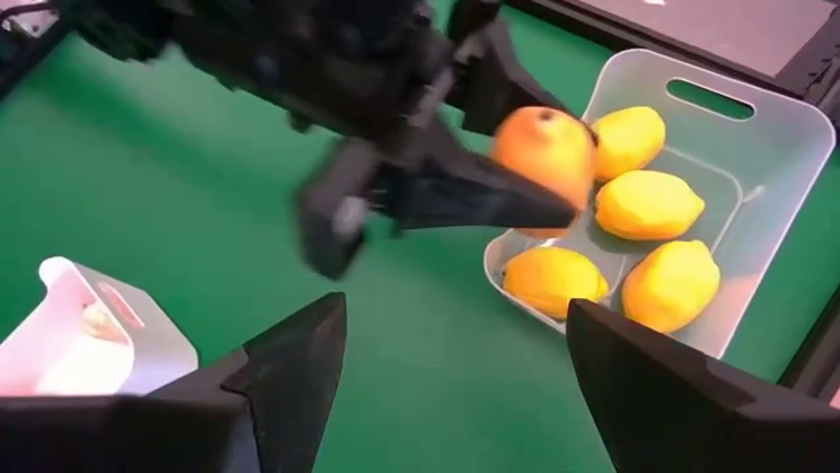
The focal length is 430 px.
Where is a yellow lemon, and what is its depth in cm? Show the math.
Position in the image: (553, 276)
Edges: (539, 311), (572, 251)
Span in the image = sqrt((572 - 539)**2 + (311 - 251)**2) = 68 px
Actual span ~ 4.6 cm
Distance = focal length * actual span / span in the image = 430 * 4.6 / 68 = 29.1 cm
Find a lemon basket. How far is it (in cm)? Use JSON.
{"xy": [751, 159], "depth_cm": 29.7}
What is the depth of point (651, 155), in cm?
30.8
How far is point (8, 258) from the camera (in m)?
0.46
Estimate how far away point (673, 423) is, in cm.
6.9
